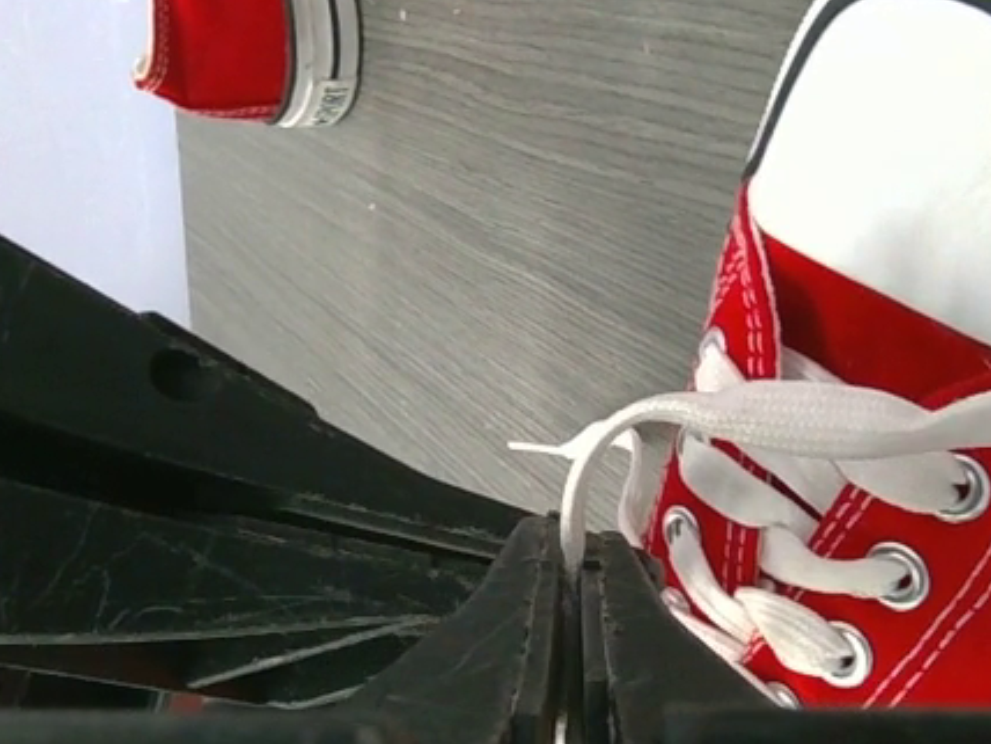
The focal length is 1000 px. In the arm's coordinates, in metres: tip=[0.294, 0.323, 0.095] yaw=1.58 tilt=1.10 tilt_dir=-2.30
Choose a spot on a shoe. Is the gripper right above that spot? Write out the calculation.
Shoe: pixel (255, 17)
Spot straight below the gripper: (724, 510)
Error right in the picture ~ -0.239 m
Error up in the picture ~ 0.107 m
Picture right, in the arm's axes = (cos(yaw), sin(yaw)) = (cos(1.58), sin(1.58)) = (-0.009, 1.000)
Picture up, in the arm's axes = (-sin(yaw), cos(yaw)) = (-1.000, -0.009)
Move = error right * picture right + error up * picture up = -0.239 * (-0.009, 1.000) + 0.107 * (-1.000, -0.009) = (-0.105, -0.240) m
Target = tip + move = (0.294, 0.323) + (-0.105, -0.240) = (0.189, 0.083) m
Distance to move = sqrt((-0.105)**2 + (-0.240)**2) = 0.262 m
Lined up (within 0.02 m)? 0.262 >= 0.02, so no
